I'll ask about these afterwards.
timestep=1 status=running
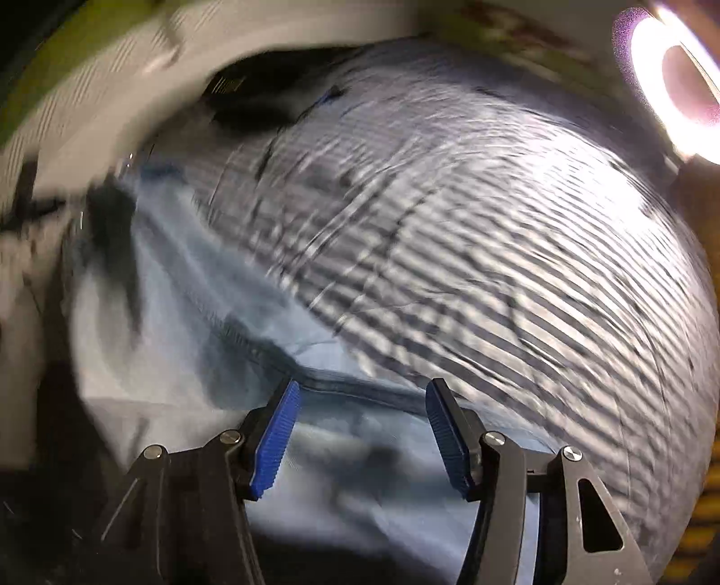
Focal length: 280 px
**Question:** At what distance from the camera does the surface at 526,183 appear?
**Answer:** Along the camera's viewing axis, the surface at 526,183 is 29.4 cm out.

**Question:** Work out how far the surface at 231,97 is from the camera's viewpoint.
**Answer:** The surface at 231,97 lies at roughly 34.3 cm from the camera.

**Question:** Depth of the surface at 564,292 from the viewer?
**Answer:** Looking through the camera, the surface at 564,292 is about 22.3 cm away.

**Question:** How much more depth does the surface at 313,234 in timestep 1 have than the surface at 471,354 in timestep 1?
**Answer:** Seen from the camera, the surface at 313,234 in timestep 1 lies further off than the surface at 471,354 in timestep 1 by about 6.4 cm.

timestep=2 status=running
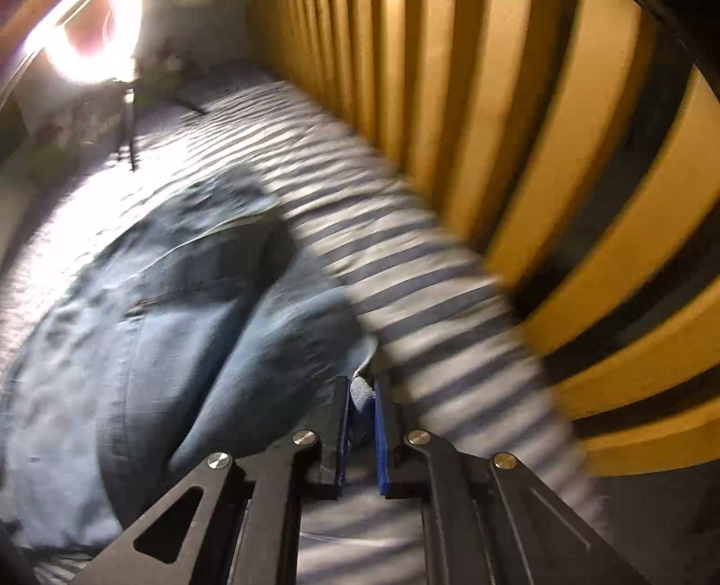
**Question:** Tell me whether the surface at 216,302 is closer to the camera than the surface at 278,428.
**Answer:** no

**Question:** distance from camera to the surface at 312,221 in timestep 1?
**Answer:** The depth of the surface at 312,221 in timestep 1 is 28.0 cm.

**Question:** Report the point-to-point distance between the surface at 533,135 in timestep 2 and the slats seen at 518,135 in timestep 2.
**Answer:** Measured point to point, the surface at 533,135 in timestep 2 and the slats seen at 518,135 in timestep 2 are 1.0 cm apart.

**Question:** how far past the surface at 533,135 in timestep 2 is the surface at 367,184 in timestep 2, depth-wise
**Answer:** With the surface at 533,135 in timestep 2 set to zero depth, the surface at 367,184 in timestep 2 sits at 11.7 cm.

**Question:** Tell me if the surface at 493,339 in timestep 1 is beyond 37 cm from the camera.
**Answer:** no

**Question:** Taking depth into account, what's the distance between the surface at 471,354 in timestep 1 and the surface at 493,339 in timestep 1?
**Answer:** The estimated distance from the surface at 493,339 in timestep 1 to the surface at 471,354 in timestep 1 is 2.5 cm.

